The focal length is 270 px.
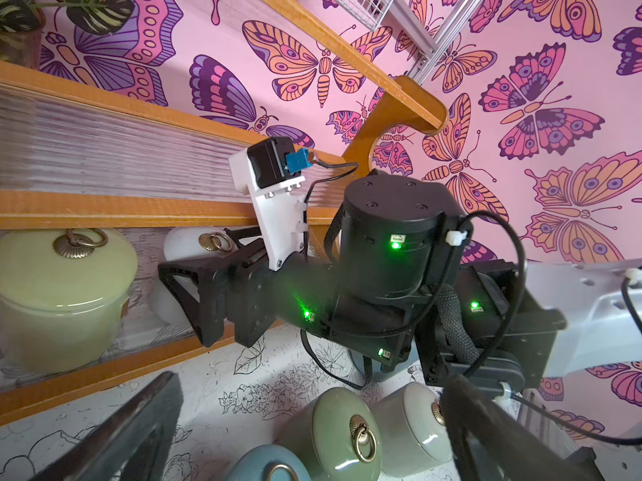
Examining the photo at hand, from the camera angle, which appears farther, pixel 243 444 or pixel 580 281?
pixel 243 444

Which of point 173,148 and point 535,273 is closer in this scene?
point 535,273

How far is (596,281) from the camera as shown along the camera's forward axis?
0.191m

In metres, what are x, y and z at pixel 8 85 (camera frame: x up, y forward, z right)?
(0.101, 0.178, -0.218)

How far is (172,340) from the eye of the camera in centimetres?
28.2

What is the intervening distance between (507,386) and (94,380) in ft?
0.972

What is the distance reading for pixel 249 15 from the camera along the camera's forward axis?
1.497 feet

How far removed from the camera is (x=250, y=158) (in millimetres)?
196

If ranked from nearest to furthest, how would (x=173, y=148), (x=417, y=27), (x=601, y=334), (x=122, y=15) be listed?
(x=601, y=334)
(x=173, y=148)
(x=122, y=15)
(x=417, y=27)

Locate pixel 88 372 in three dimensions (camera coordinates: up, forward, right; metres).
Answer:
(-0.099, 0.211, -0.186)

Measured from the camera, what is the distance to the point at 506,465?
0.231ft

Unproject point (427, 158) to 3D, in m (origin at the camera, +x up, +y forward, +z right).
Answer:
(0.227, 0.794, 0.311)

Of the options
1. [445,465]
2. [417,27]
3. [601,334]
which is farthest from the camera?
[417,27]

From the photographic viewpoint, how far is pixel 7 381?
0.198 meters

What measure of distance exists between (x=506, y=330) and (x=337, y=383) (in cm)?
25.0

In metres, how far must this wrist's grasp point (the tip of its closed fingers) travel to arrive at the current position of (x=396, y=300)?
0.090

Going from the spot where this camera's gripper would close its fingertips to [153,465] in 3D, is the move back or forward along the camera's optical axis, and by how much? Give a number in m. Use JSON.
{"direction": "back", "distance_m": 0.017}

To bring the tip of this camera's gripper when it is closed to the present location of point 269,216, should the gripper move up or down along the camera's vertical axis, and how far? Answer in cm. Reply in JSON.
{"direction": "up", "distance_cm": 6.6}

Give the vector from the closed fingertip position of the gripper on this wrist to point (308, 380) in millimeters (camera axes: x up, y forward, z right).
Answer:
(-118, 248, -14)

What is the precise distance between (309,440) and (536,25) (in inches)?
34.33

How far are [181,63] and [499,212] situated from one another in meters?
0.754

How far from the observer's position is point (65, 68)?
36.8cm

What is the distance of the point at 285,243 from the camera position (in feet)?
0.718

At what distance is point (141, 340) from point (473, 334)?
295mm

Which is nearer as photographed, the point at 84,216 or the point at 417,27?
the point at 84,216

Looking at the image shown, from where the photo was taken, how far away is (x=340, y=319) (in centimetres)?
19.6

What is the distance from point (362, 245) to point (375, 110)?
353 mm
